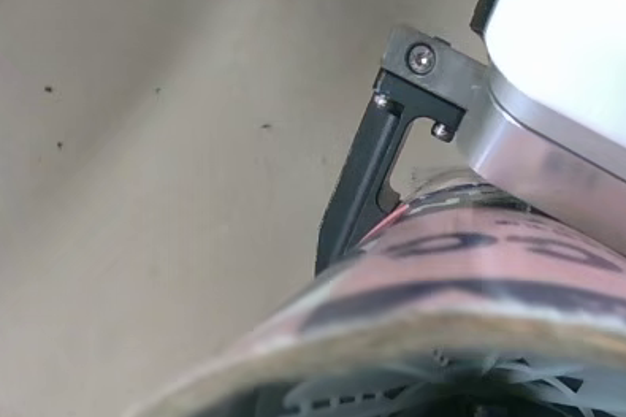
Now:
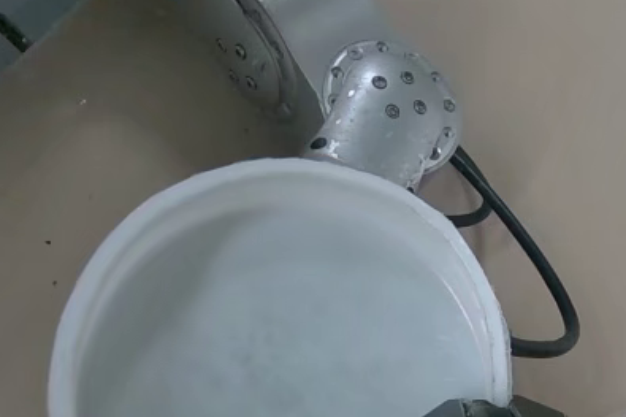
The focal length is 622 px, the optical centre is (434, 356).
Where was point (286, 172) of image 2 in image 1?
moved
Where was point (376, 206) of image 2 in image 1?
moved
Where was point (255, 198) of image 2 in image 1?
moved
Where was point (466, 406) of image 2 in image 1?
on the gripper
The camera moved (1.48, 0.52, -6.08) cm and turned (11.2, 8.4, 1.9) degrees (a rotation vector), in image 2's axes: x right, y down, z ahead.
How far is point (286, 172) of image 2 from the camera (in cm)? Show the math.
In image 1: it moved, so can't triangulate
Depth by eye ≈ 10.1 cm
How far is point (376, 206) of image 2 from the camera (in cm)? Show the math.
In image 1: it moved, so can't triangulate
Depth by eye ≈ 10.6 cm
